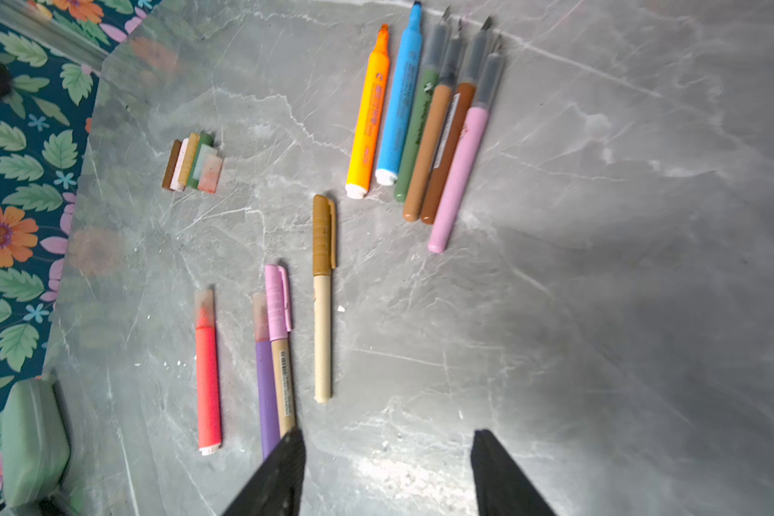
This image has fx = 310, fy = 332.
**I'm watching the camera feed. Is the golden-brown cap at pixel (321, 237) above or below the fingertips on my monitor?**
Above

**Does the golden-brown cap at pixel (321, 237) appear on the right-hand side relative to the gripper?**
No

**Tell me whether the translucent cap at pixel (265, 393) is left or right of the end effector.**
left

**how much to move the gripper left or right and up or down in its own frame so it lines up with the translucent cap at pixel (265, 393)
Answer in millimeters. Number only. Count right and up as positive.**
-84, -90

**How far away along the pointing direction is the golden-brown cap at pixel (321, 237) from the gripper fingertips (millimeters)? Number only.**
149

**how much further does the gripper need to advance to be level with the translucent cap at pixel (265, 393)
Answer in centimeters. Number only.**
10.2

